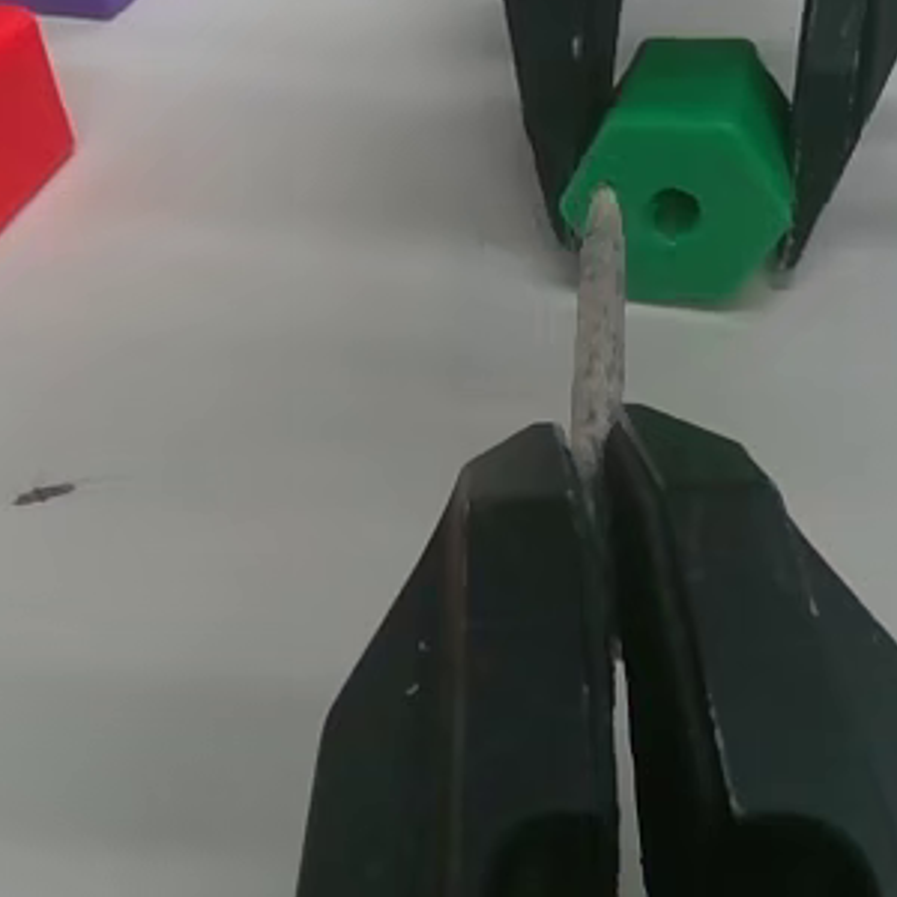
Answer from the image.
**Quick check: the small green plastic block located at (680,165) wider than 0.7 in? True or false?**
true

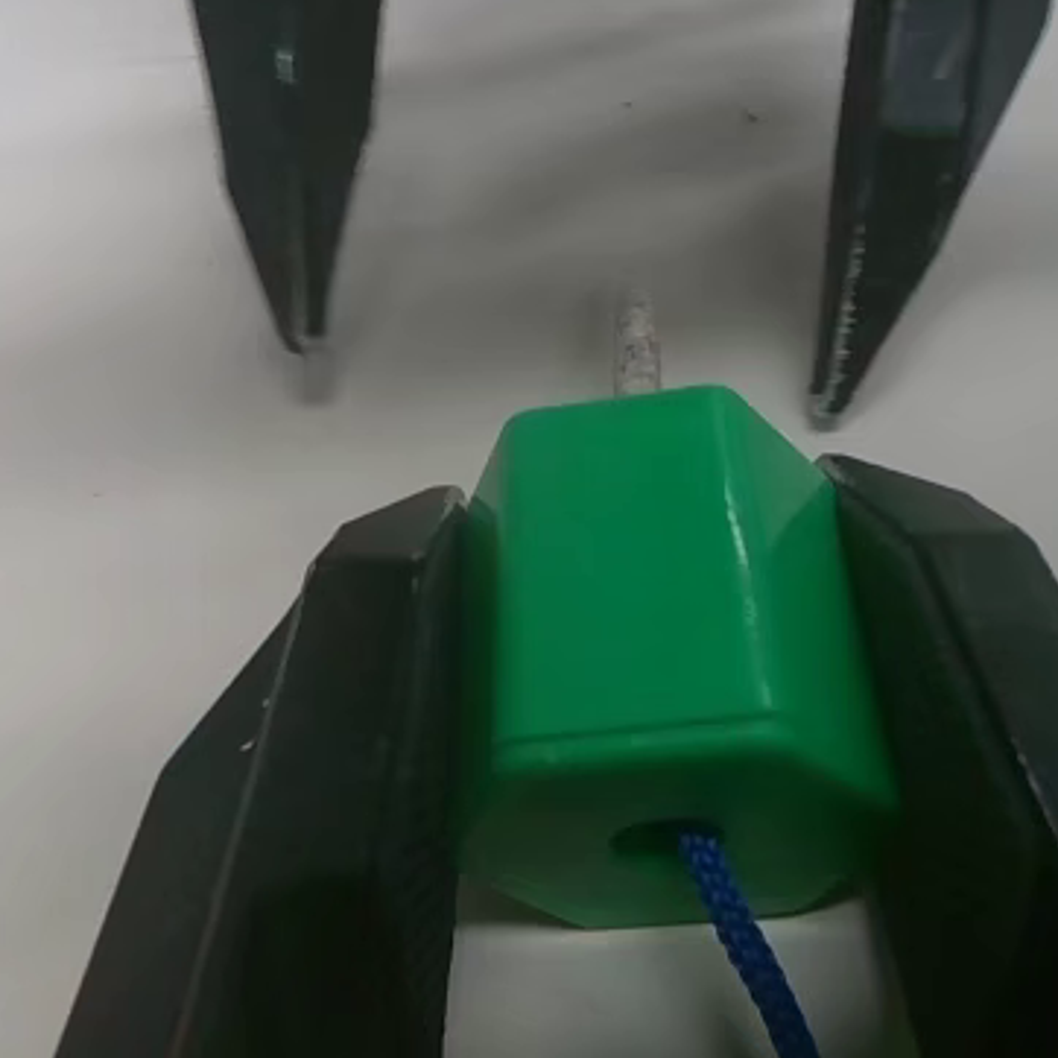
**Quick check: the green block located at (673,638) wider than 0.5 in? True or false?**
true

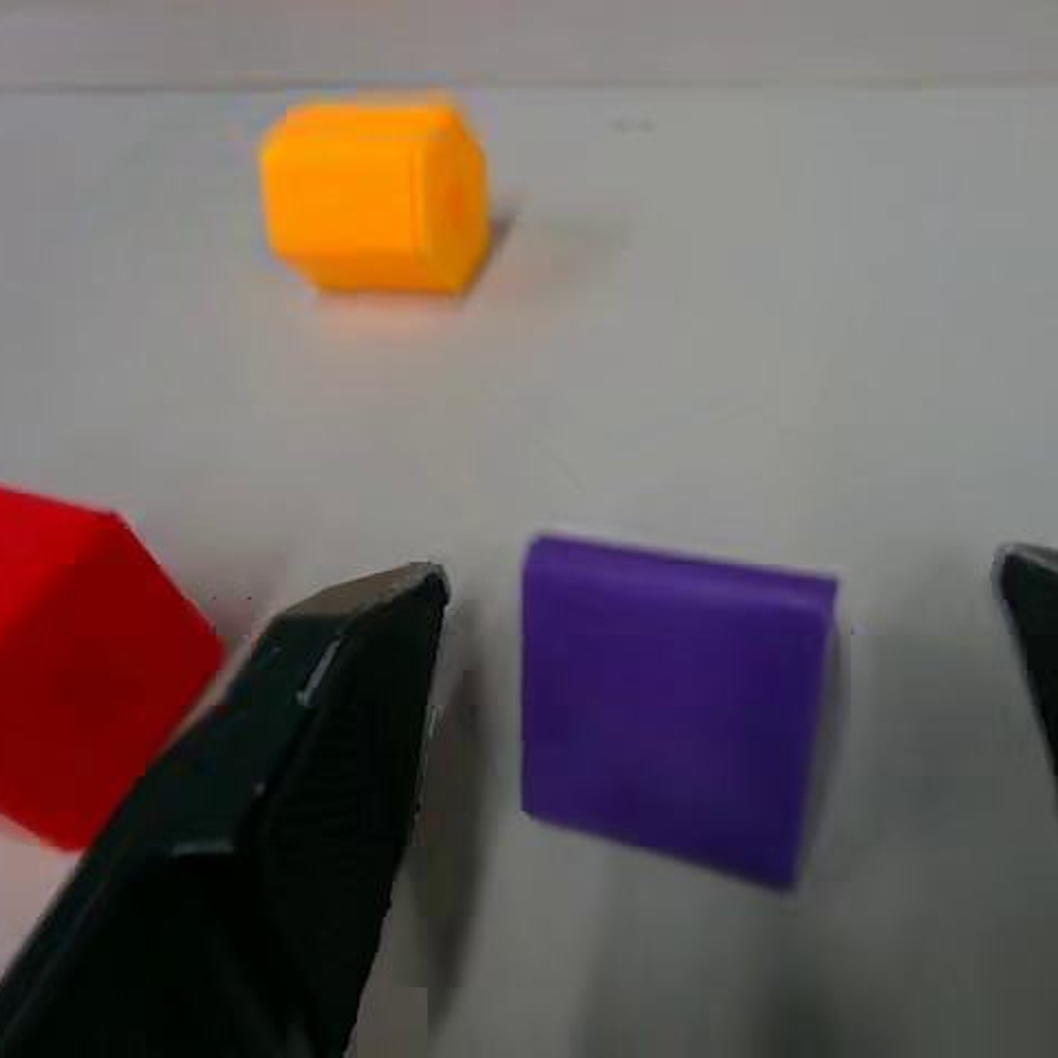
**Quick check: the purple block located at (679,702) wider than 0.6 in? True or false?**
true

